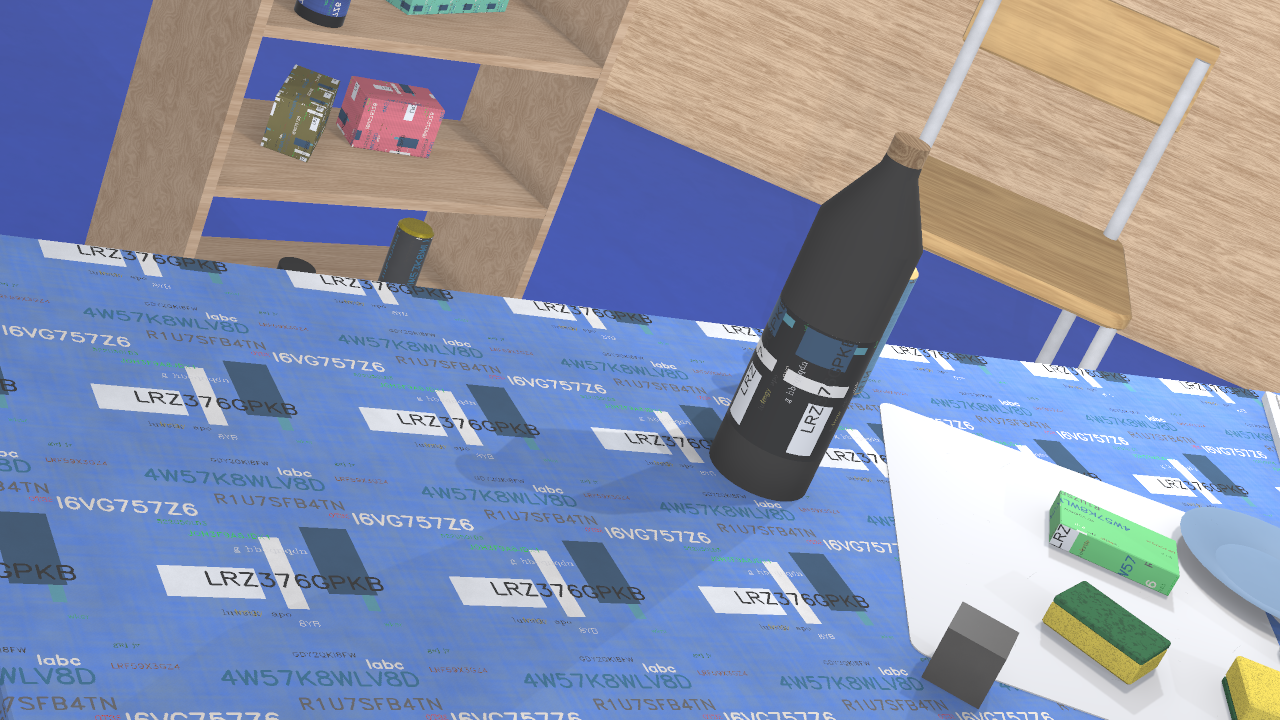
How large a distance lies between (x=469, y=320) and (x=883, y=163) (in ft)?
1.283

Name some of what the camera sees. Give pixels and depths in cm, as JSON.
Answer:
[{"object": "sponge", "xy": [1106, 632], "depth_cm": 159.2}, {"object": "cube", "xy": [970, 655], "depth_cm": 146.3}]

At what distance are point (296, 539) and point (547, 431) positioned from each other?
12.04 inches

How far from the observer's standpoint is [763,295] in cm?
407.2

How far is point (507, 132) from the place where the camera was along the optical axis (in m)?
2.903

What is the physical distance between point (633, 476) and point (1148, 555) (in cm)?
48.5

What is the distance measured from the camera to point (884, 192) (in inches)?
60.57

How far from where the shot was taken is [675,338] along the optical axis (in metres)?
1.837

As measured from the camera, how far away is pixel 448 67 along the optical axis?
14.890 feet

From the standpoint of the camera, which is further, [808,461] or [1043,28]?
[1043,28]

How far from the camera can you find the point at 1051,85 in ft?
14.647

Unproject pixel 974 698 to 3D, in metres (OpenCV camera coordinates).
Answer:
(0.245, 0.248, 1.472)

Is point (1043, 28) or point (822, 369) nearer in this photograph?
point (822, 369)

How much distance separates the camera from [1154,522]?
1875 mm

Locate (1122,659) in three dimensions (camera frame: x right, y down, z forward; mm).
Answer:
(380, 236, 1586)

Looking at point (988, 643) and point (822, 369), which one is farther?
point (822, 369)

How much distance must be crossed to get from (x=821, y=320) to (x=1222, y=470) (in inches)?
26.73

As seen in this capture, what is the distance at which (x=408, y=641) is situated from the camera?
1.290 metres
